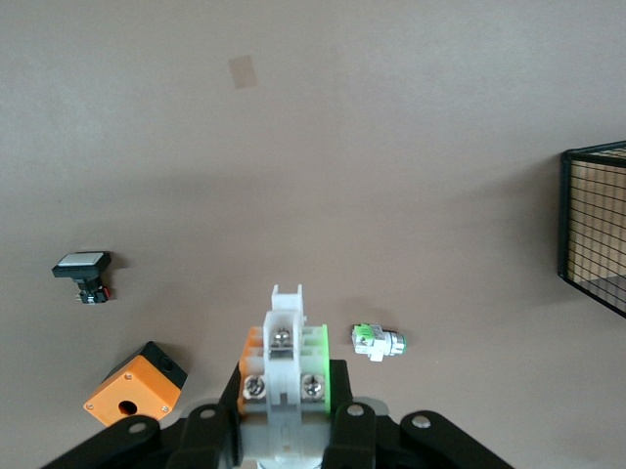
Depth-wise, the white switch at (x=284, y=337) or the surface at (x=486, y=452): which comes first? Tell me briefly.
The surface at (x=486, y=452), I think.
